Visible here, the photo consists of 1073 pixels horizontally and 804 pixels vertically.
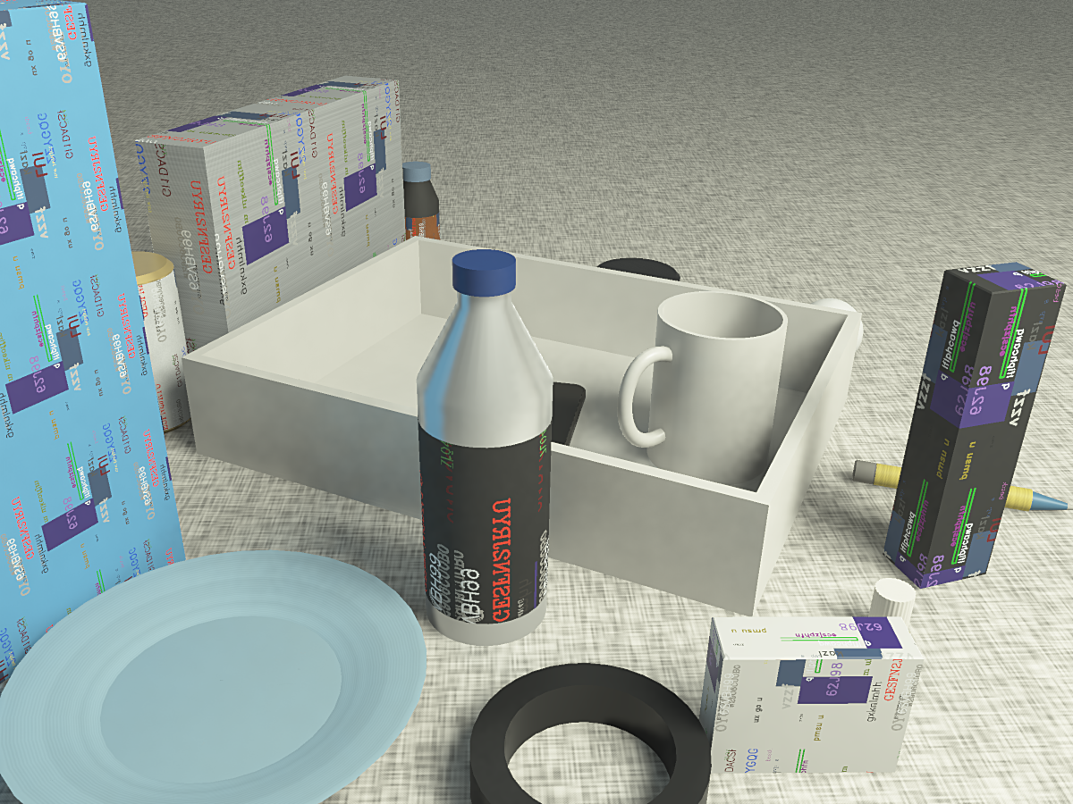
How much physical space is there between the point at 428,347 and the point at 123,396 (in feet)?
1.20

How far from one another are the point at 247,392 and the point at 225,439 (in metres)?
0.05

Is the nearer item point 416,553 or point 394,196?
point 416,553

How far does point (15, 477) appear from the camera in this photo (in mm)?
478

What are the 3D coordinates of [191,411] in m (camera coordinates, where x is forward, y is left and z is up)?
(0.688, 0.239, -0.007)

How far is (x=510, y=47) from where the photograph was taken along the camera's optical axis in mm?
2520

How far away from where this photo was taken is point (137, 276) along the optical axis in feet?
2.21

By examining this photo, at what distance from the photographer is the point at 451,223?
3.923 ft

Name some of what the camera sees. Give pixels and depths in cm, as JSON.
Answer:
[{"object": "box", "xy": [808, 693], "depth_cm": 43.5}, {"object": "plate", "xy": [215, 686], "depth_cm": 49.5}]

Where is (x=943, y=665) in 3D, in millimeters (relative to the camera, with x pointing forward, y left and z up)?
(524, -215, -139)

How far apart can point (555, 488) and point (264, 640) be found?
181mm

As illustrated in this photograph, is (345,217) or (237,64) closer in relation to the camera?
(345,217)

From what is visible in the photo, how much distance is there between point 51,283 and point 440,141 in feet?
3.84

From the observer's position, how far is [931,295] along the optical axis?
1.01 m

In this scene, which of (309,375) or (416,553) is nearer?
(416,553)

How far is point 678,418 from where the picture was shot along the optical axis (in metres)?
0.66

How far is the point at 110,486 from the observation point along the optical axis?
53.0 cm

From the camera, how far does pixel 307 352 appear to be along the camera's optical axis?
2.571 feet
